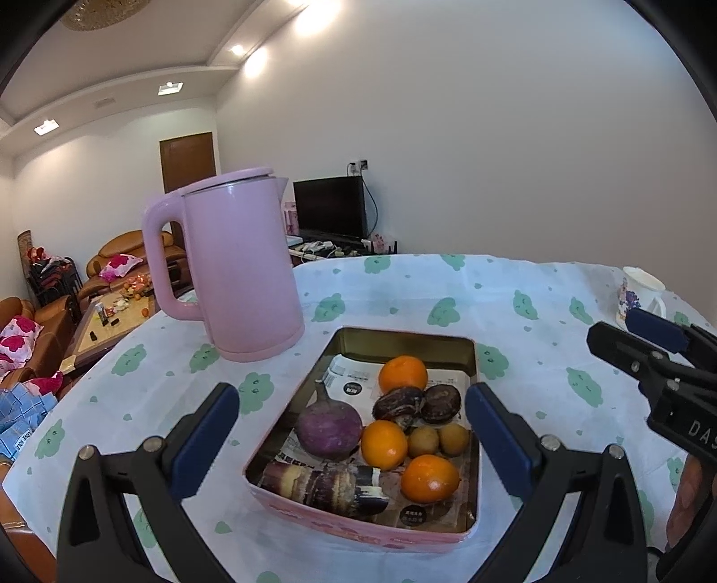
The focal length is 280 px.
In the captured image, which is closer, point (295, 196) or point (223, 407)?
point (223, 407)

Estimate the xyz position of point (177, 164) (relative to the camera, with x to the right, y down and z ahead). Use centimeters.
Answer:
(-258.2, -211.2, 306.2)

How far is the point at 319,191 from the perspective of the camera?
1.939 metres

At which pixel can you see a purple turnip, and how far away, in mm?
(330, 429), 180 mm

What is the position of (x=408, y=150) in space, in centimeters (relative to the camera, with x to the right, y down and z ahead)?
(34.9, -95.3, 144.4)

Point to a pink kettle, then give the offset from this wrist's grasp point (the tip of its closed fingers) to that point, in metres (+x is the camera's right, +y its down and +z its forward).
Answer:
[240,269], offset (-0.125, -0.077, 0.159)

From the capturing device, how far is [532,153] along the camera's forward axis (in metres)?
0.960

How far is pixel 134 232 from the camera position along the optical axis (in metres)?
2.767

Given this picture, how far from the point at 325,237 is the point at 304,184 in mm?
482

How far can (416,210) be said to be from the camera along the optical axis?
5.190 ft

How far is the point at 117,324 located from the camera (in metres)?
1.144

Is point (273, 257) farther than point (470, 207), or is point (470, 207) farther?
point (470, 207)

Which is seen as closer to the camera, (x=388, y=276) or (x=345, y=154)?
(x=388, y=276)

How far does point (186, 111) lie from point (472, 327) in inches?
186.47

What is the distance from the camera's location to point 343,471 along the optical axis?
154 mm

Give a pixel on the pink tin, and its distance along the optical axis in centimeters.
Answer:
(359, 532), 11.9 centimeters

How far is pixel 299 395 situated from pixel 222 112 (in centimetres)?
440.9

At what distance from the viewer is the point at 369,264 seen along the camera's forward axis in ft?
1.490

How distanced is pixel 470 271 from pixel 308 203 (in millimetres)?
1908

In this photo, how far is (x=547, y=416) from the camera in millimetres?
202
